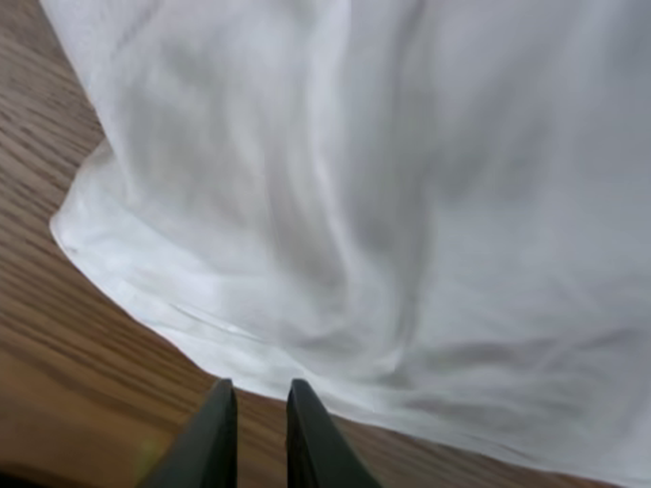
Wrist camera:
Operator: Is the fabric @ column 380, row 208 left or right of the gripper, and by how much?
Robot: right by 3.9 cm
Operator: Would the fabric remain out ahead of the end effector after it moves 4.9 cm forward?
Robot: yes
